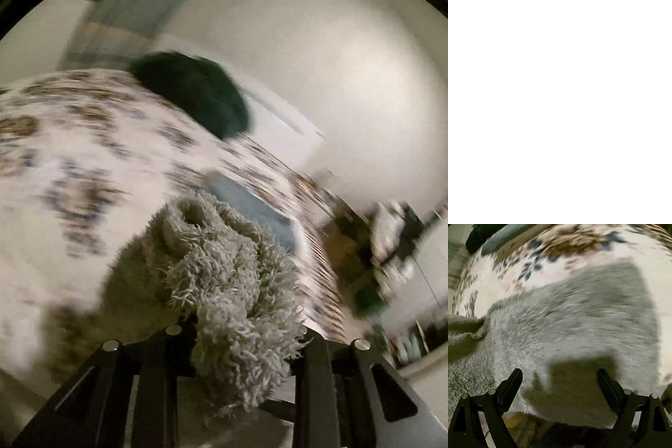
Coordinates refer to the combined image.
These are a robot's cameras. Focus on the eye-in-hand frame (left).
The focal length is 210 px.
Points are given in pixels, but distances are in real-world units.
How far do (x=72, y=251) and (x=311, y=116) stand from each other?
1.998 meters

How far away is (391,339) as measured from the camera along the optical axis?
1672mm

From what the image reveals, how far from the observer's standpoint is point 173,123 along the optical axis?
0.939 metres

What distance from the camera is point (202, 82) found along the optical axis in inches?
44.88

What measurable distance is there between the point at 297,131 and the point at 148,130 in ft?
4.750

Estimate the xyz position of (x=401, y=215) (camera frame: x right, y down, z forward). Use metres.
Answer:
(1.694, -0.110, 1.514)

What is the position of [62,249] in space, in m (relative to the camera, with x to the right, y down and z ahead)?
(-0.292, 0.042, 0.298)

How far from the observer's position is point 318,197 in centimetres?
189.8

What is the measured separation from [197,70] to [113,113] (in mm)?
759

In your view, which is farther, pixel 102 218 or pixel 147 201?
pixel 147 201

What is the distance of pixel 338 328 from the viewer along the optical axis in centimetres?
58.5

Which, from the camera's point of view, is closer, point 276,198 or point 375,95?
point 276,198

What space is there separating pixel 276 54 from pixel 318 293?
1.844 m

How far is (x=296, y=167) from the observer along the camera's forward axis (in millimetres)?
1891

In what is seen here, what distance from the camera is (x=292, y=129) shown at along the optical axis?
5.629 feet

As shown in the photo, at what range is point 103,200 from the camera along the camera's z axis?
0.424 metres

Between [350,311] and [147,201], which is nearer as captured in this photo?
[147,201]
